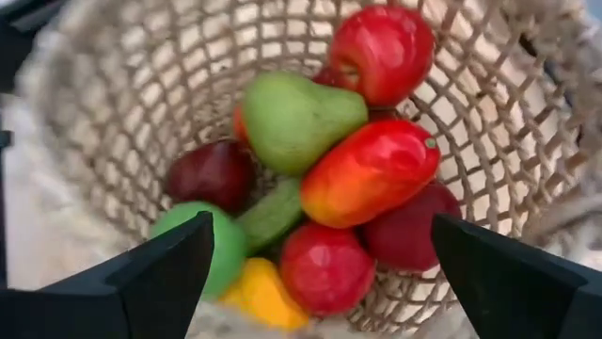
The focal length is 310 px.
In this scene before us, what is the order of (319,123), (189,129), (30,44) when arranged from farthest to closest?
1. (30,44)
2. (189,129)
3. (319,123)

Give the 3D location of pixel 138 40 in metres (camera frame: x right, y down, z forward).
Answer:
(-0.119, -0.097, 0.226)

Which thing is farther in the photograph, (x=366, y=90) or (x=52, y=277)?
(x=52, y=277)

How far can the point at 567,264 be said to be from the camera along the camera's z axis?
2.70 inches

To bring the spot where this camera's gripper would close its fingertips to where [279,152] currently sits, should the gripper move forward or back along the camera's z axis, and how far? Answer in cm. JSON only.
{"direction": "forward", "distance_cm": 12.6}

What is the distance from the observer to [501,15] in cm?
19.7

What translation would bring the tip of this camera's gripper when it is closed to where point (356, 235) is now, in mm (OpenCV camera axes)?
(40, 37, 153)

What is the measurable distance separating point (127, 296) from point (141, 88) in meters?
0.237

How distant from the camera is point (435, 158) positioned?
0.711 feet

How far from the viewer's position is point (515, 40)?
0.652 feet

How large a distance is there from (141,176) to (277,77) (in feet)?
0.489

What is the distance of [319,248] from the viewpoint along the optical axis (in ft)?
0.793

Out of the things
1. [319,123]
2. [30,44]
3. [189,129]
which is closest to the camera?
[319,123]

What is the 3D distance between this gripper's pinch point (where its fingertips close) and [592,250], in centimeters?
12.1

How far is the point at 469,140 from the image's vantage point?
0.266 m

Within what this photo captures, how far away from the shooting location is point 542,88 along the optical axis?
0.639 ft

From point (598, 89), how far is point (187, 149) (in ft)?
1.082

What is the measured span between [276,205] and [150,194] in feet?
0.381

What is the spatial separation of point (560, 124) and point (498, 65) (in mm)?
63

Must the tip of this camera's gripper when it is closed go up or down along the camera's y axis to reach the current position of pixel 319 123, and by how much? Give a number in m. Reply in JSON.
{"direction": "up", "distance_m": 0.054}

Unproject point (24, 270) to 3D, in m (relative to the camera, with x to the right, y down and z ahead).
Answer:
(-0.359, 0.131, 0.398)

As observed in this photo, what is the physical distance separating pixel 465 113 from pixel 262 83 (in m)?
0.178

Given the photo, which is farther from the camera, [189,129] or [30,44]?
[30,44]

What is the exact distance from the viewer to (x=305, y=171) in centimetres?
25.8

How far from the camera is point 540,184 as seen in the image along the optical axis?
0.652 ft

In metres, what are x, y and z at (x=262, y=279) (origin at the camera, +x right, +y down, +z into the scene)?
(-0.028, 0.088, 0.247)

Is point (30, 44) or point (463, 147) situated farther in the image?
point (30, 44)
